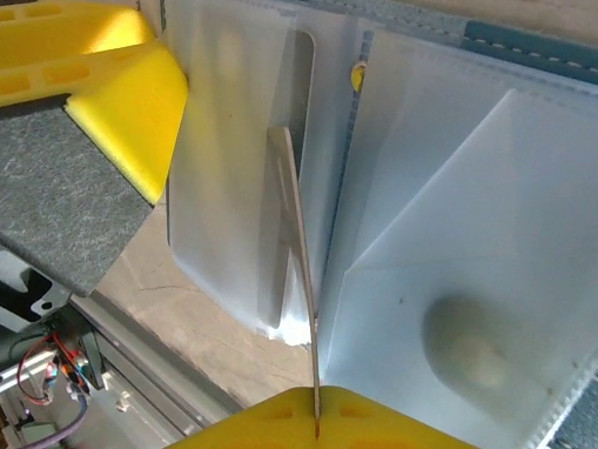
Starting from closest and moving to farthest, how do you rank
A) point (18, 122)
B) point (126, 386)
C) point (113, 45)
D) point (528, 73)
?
point (528, 73) → point (18, 122) → point (113, 45) → point (126, 386)

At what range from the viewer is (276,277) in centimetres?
13.5

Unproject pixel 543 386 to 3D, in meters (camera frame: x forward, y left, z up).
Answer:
(0.089, -0.049, -0.032)

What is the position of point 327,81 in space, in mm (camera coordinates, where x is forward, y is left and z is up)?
(107, -7, 33)

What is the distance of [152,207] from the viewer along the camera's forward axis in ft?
0.418

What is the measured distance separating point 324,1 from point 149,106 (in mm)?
51

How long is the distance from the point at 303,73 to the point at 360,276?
5.1 centimetres

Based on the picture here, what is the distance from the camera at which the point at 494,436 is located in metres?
0.101

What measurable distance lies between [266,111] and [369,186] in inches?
1.38

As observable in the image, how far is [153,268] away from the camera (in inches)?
9.06

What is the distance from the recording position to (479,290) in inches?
3.62

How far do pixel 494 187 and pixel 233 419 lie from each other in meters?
0.062

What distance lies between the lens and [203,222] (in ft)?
0.501

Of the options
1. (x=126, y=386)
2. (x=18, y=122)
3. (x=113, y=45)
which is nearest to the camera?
(x=18, y=122)

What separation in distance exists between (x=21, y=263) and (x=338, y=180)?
0.093 m

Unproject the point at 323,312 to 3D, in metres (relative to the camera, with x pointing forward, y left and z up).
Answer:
(0.128, -0.007, -0.024)

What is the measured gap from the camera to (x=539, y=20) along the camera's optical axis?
7.6 cm

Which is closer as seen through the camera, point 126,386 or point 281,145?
point 281,145

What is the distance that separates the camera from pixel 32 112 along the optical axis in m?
0.099

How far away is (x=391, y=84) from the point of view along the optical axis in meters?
0.096

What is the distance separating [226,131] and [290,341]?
6.7 centimetres

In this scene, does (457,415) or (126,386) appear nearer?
(457,415)
